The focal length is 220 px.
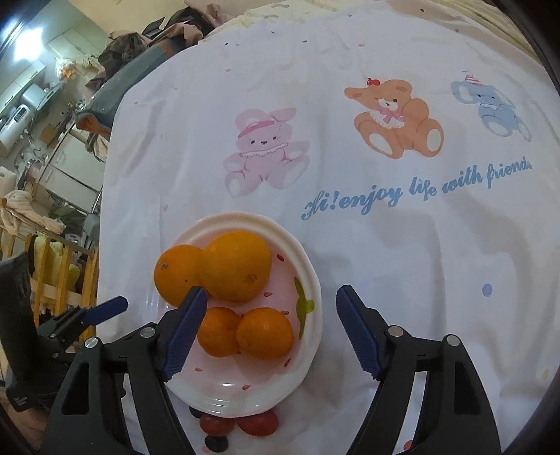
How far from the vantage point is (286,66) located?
0.981 feet

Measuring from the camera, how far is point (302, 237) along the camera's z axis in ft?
0.616

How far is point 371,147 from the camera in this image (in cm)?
18.3

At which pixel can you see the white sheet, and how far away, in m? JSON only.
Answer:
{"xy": [350, 228], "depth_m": 0.169}

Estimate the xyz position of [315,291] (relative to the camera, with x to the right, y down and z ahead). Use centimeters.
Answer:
(3.2, 4.2, 15.1)

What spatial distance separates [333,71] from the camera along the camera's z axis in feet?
0.810

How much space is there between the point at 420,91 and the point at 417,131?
7.8 cm

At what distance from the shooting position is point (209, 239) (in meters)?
0.222

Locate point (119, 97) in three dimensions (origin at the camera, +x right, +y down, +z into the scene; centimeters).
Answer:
(-37.3, -33.1, 34.9)

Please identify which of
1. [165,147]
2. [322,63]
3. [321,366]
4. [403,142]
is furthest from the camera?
[165,147]

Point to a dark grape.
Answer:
(215, 443)

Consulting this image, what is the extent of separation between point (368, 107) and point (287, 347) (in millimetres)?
256

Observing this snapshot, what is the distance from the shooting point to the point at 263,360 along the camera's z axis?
16.4cm

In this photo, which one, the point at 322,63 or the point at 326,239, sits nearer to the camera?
the point at 326,239

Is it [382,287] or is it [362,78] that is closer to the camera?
[382,287]

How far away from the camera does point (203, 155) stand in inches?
11.32

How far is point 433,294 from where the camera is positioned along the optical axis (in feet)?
0.399

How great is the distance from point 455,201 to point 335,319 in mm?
143

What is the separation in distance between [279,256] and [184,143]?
0.264m
